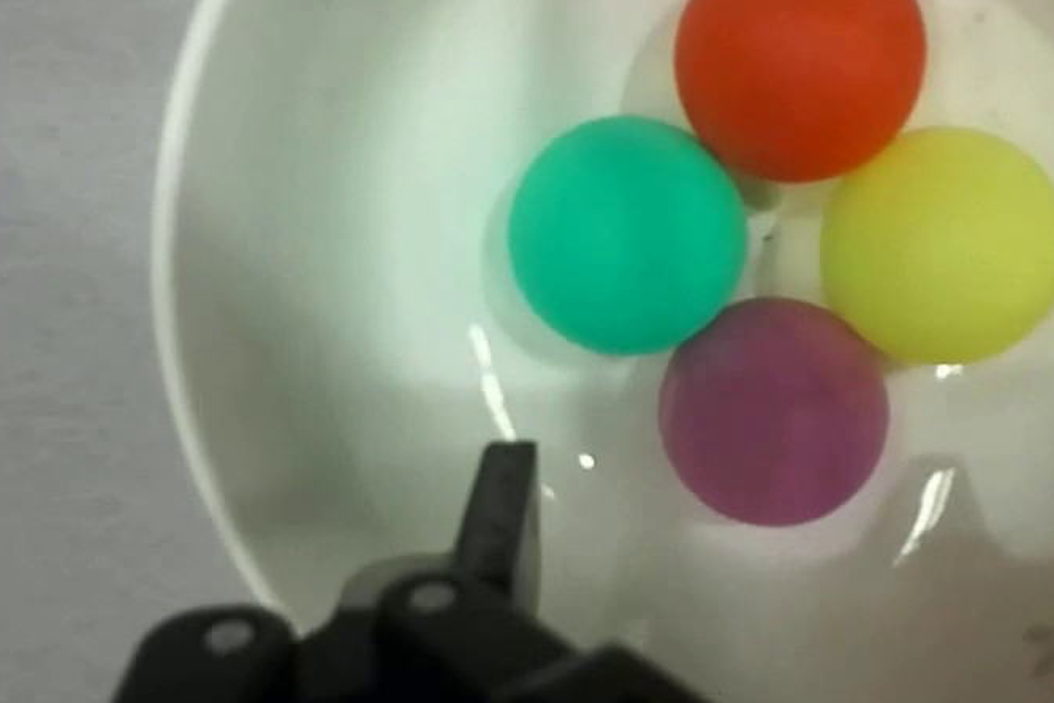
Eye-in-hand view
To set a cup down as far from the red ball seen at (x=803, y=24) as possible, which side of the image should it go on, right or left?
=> Left.
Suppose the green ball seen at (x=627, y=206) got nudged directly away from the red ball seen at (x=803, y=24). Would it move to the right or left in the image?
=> Left.
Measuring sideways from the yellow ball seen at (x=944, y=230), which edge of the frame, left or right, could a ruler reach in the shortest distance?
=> Right.
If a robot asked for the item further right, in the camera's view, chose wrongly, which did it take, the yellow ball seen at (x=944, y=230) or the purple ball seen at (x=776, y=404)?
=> The purple ball.
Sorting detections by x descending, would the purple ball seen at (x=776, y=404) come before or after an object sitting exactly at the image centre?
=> Before.
